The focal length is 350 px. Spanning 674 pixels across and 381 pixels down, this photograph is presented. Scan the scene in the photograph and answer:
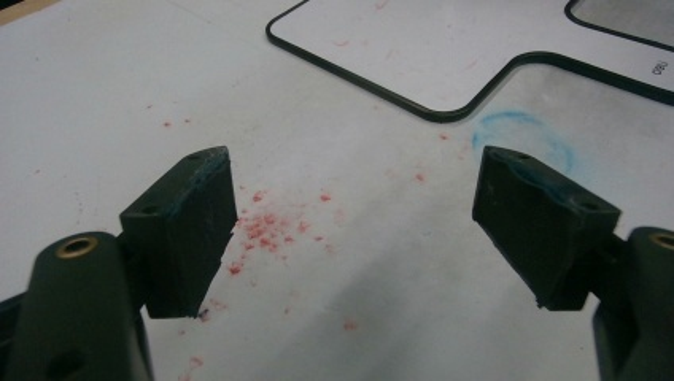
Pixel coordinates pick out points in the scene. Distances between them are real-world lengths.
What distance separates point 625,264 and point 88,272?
105 millimetres

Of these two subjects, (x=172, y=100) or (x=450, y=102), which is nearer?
(x=450, y=102)

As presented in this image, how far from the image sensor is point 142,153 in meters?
0.190

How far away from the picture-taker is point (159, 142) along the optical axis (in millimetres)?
194

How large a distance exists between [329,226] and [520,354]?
0.280ft

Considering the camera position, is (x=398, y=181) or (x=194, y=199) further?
(x=398, y=181)

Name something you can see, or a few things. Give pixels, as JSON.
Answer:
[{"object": "faint blue ring", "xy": [522, 138]}]

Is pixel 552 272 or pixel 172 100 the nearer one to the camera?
pixel 552 272

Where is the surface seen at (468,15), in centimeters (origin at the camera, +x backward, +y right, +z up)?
(-23.1, 8.8, 11.9)

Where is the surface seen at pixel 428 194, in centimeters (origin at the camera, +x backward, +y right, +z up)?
(-15.8, 4.2, -0.2)

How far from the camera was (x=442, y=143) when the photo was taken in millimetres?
174

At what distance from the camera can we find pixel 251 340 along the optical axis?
0.128 metres

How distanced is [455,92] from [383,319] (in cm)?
12.8

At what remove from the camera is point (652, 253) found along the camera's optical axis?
0.067 meters

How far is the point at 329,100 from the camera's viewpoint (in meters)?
0.200

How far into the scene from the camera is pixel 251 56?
234 millimetres

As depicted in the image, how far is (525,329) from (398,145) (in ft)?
0.320

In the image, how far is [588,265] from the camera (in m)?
0.076
